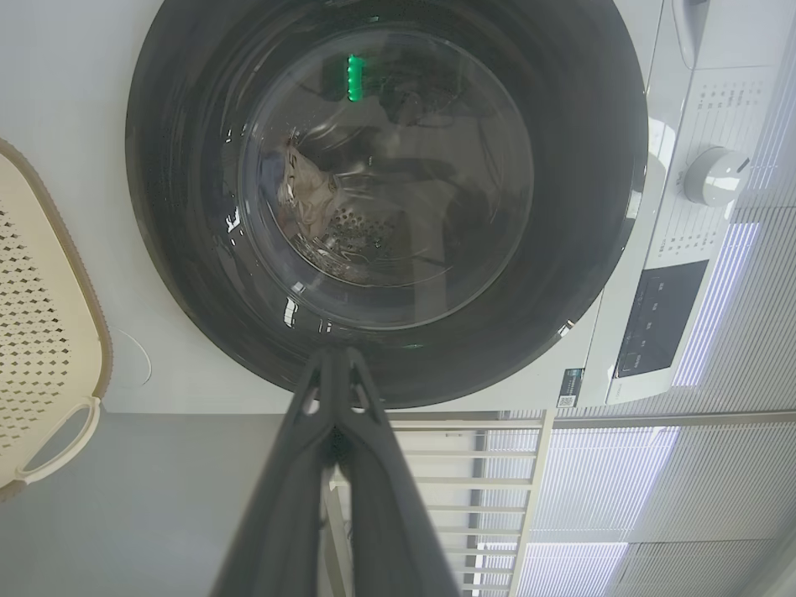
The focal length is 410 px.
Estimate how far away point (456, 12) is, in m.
0.328
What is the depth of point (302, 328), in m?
0.480
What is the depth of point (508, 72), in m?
0.350
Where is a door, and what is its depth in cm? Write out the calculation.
Pixel: (187, 244)
Edges: (132, 200), (629, 200)
Size in the image = 629 - 132 = 497 px
Actual size: about 47.0 cm
Depth = focal length * actual size / size in the image = 410 * 47.0 / 497 = 38.8 cm
